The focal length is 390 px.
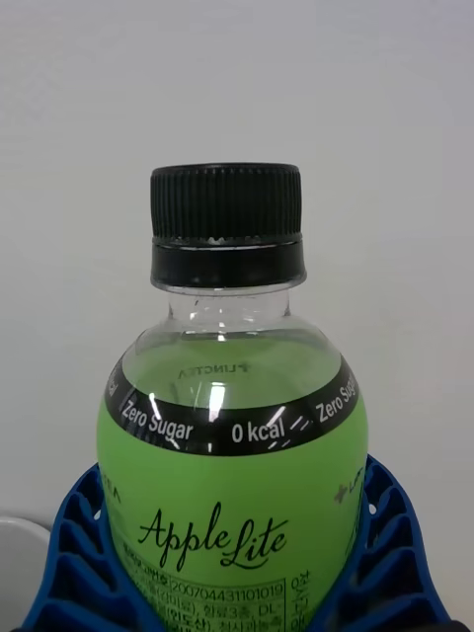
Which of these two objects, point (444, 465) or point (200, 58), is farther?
point (444, 465)

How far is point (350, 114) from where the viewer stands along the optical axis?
22.0cm

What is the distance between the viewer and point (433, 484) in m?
0.26

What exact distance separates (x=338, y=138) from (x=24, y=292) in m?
0.21

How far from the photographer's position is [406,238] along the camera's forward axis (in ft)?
0.76

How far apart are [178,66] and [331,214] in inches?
4.79

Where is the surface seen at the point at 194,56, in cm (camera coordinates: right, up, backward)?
(-2.4, 14.7, -21.7)

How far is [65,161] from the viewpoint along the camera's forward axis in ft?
0.75

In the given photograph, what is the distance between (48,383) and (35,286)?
6.4cm

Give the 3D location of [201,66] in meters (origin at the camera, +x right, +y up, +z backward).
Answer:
(-0.019, 0.142, -0.218)

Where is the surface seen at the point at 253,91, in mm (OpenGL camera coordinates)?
(10, 129, -219)

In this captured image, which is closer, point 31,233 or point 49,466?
point 31,233

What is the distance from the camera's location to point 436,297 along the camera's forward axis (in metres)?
0.23

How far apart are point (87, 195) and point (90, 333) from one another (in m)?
0.09

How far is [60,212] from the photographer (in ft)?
0.77

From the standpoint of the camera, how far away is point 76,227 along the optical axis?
0.23 meters

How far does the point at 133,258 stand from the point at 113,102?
0.09 metres

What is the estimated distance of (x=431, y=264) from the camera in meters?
0.23

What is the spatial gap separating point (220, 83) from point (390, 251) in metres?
0.14

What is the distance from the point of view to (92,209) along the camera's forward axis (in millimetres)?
233

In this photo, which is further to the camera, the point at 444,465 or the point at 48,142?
the point at 444,465
